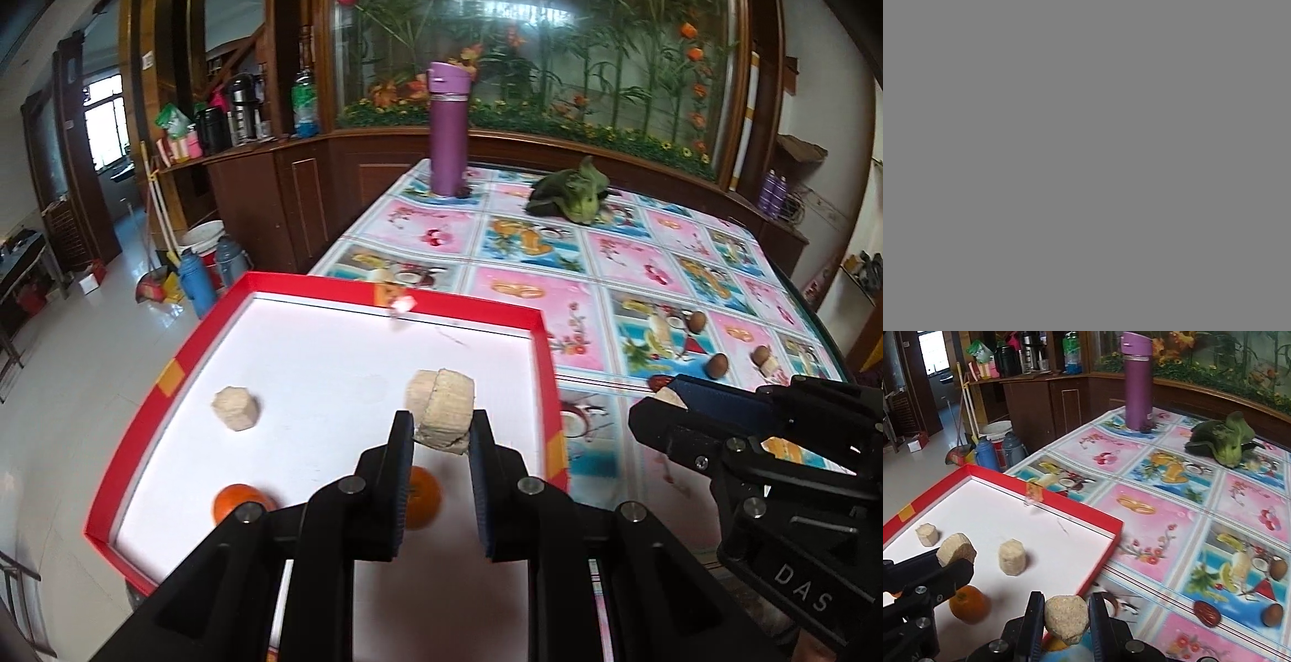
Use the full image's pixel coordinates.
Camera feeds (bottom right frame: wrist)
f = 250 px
Comparing how far the dark red date at x=1205, y=611 and pixel x=1053, y=451 are from the camera, the farther is pixel x=1053, y=451.
Comparing how far pixel x=1069, y=390 and the flowered tablecloth at x=1210, y=513 are from the camera, the farther is pixel x=1069, y=390.
Comparing how far pixel x=1164, y=480 and pixel x=1187, y=438 are from the camera, the farther is pixel x=1187, y=438.
Comparing how far pixel x=1013, y=529 and pixel x=944, y=426 are from the camera, the farther is pixel x=944, y=426.
Seen from the camera, pixel x=1010, y=492 lies at a depth of 0.328 meters.
Straight-line distance, the flowered tablecloth at x=1210, y=513 to the dark red date at x=1205, y=611: 0.151 meters.
